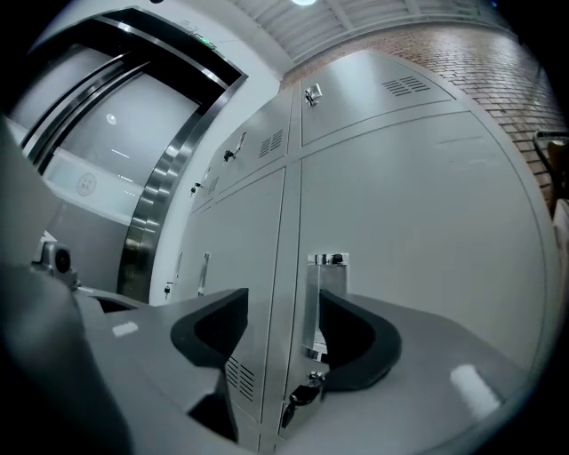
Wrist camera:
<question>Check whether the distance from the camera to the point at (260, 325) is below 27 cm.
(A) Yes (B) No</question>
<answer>A</answer>
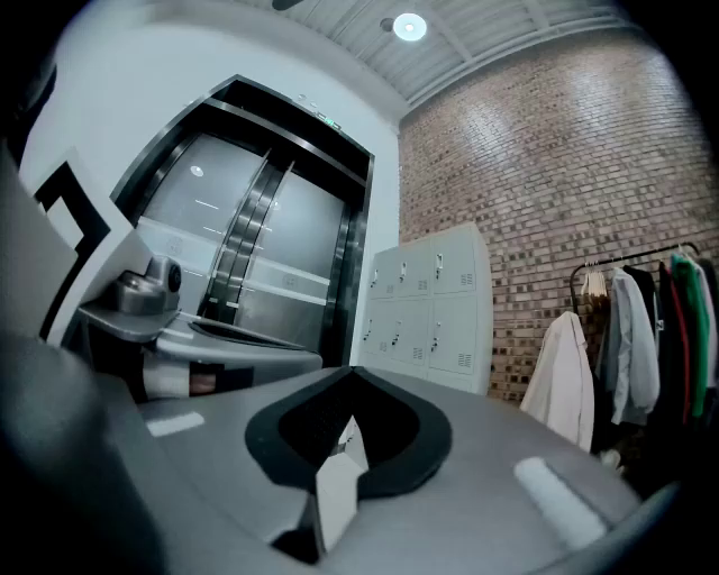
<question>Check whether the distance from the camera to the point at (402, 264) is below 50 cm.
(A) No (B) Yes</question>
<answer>A</answer>
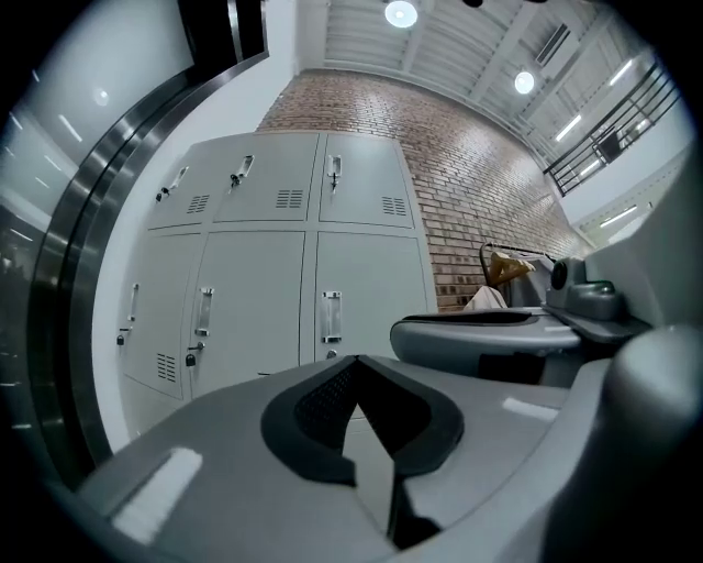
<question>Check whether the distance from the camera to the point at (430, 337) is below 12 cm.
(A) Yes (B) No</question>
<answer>A</answer>
